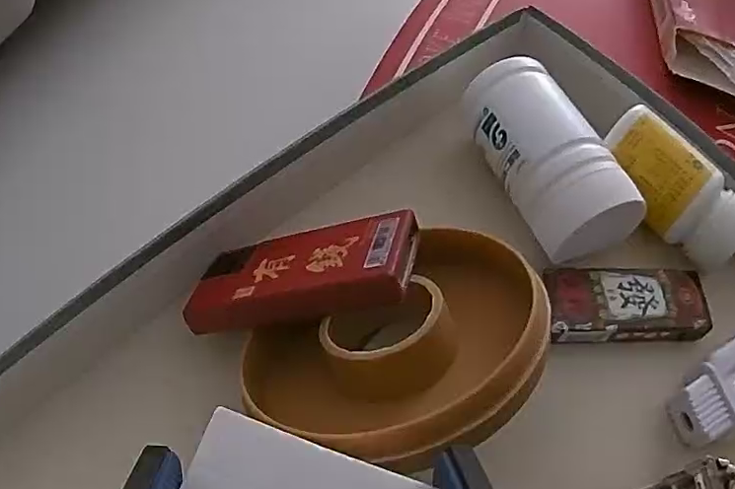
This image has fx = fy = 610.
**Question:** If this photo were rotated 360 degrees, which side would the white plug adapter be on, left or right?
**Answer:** right

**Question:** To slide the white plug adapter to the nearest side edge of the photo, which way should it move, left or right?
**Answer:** right

